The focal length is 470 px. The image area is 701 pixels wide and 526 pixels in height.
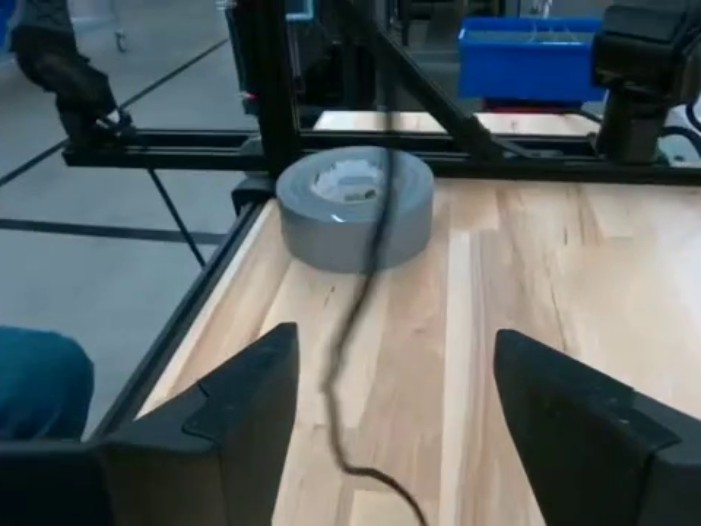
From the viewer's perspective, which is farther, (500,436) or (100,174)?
(100,174)

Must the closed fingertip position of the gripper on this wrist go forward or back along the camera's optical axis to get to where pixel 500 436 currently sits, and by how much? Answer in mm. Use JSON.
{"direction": "forward", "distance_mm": 155}

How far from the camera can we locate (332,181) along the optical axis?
0.43m

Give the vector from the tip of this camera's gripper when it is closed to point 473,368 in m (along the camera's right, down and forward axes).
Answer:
(0.067, 0.049, 0.193)

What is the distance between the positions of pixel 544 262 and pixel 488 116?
312 mm

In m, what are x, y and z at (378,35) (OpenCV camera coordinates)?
(0.026, -0.207, 0.430)

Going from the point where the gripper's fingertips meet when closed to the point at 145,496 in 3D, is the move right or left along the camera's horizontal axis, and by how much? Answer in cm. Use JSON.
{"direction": "left", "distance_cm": 3.0}

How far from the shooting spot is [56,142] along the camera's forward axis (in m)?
2.60

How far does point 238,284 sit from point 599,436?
34.0cm

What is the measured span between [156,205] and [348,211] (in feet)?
6.01

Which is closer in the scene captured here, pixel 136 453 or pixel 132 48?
pixel 136 453

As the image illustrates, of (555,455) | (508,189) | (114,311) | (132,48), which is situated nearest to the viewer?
(555,455)

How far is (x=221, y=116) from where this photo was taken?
8.952ft

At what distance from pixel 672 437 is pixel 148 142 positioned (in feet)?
2.09

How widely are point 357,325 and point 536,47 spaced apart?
1.69 m

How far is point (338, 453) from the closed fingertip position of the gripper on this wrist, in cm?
17.6

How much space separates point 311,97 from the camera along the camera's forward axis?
2.50m

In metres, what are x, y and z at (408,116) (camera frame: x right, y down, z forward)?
(0.078, -0.199, 0.640)

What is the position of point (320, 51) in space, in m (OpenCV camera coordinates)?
(-0.159, -1.123, 2.514)

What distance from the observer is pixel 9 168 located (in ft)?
7.82

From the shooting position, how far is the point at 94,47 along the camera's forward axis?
4125 mm

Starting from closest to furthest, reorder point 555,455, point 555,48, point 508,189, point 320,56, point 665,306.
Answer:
point 555,455
point 665,306
point 508,189
point 555,48
point 320,56

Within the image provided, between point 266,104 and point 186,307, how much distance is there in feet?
0.77

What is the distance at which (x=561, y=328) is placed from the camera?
0.32 metres

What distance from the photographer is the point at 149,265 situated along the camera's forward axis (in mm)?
1677

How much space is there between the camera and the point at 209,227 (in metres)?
1.84
